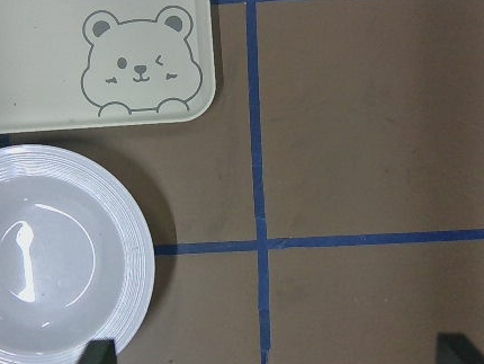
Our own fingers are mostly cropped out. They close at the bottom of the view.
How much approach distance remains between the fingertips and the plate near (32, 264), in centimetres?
33.7
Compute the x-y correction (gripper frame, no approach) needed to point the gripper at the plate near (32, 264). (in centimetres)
left by 20.8, down by 7.5
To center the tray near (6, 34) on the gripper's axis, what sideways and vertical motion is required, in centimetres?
left by 23.1, up by 14.5
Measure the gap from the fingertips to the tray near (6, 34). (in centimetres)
44.6
